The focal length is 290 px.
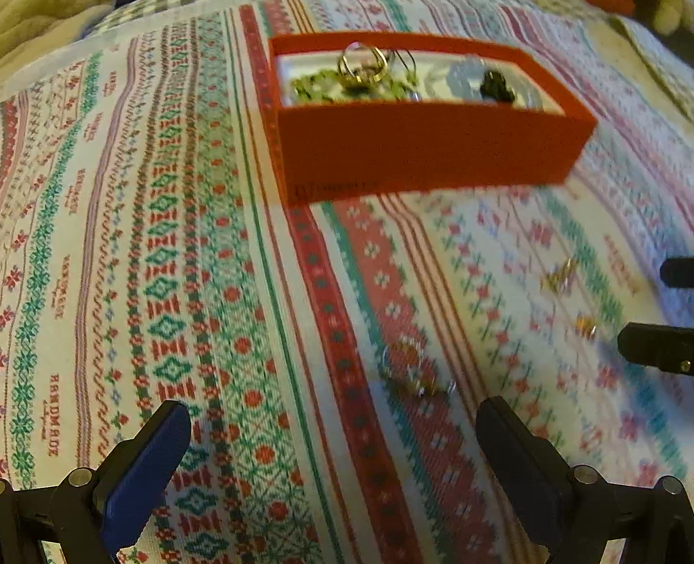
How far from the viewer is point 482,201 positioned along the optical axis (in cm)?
17.7

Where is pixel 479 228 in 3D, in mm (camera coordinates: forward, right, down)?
(167, 70, -28)

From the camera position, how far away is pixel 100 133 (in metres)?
0.203

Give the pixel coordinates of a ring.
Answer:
(408, 368)

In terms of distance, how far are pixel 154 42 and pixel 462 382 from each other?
0.403 metres

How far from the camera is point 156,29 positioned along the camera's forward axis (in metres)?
0.253

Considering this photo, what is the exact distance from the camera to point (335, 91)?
163 millimetres

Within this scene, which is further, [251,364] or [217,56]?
[217,56]

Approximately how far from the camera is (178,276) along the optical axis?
144mm

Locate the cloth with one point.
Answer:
(168, 286)

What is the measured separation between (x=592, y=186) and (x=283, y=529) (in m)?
0.278

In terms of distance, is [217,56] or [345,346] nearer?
[345,346]

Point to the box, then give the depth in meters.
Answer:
[430,151], 0.156 meters

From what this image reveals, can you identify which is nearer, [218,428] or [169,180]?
[218,428]

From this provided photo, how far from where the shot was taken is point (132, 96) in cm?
22.7

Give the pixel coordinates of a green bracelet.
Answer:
(321, 83)

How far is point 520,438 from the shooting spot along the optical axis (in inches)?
2.97

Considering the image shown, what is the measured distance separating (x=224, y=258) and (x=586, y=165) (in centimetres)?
26.6

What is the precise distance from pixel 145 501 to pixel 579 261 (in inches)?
8.74

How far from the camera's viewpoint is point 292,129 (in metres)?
0.132

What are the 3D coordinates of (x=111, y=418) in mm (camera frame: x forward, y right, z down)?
(111, -100, 57)
